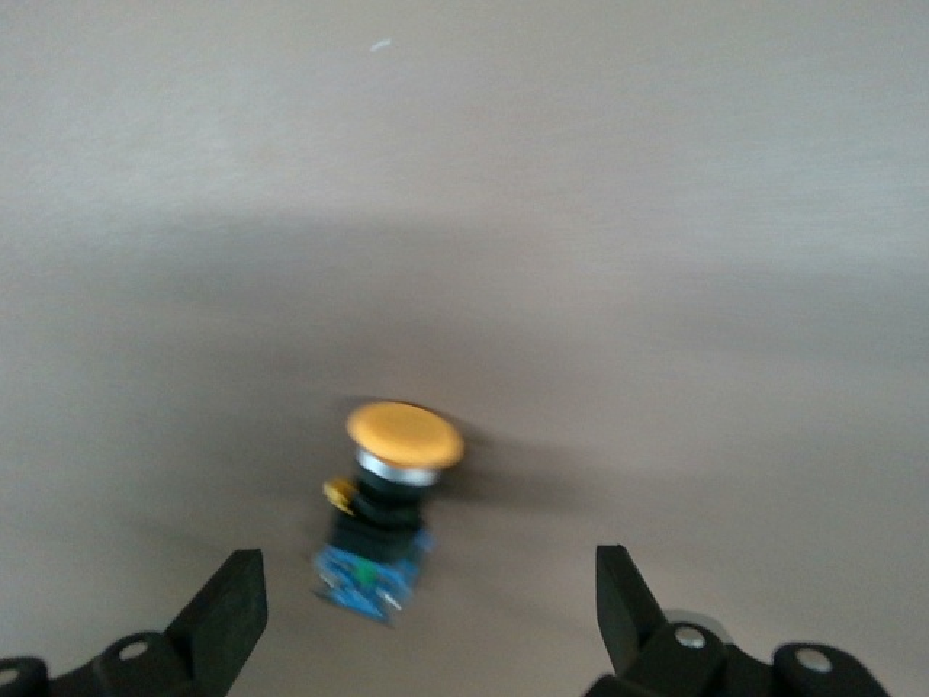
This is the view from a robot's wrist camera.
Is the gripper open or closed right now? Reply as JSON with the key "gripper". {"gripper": "open"}
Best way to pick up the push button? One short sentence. Grip it gently around the black body, without pressing on the cap.
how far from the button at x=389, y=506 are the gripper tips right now Approx. 1.9in
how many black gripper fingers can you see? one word Two
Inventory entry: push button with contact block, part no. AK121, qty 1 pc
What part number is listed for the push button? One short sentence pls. The push button's part number is AK121.
